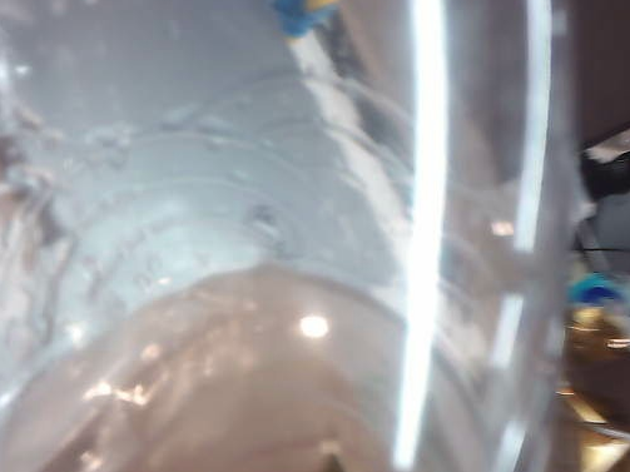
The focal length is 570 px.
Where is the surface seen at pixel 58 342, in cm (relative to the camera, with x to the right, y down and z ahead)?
(-15.7, 6.6, 35.6)

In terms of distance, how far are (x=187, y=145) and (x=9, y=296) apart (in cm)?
18.0

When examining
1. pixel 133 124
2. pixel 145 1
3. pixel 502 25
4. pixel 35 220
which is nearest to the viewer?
pixel 145 1

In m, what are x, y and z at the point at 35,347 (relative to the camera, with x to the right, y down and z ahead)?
(-0.166, 0.067, 0.347)

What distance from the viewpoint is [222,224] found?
0.48m

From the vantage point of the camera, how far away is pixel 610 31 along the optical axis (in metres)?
0.48

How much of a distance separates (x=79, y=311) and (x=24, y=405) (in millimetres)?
67

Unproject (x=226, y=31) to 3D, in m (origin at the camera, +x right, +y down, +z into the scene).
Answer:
(-0.055, -0.128, 0.367)

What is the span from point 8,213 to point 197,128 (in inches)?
6.49

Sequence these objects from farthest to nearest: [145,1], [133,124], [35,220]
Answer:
[133,124] → [35,220] → [145,1]

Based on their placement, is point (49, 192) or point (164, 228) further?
point (164, 228)

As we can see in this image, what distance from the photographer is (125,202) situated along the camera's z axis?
0.42m

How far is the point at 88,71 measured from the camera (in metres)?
0.29

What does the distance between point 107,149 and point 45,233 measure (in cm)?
7.8

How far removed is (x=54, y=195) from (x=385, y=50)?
40.9 cm

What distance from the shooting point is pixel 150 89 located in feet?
1.05

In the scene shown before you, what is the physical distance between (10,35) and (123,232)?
0.17 meters

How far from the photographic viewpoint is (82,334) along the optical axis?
1.205ft

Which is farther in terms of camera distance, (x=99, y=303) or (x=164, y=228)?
(x=164, y=228)

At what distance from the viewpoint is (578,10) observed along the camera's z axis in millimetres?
489

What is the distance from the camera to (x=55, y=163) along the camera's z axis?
38.9cm

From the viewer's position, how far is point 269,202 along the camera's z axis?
514mm

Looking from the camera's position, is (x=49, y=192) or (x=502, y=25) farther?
(x=502, y=25)
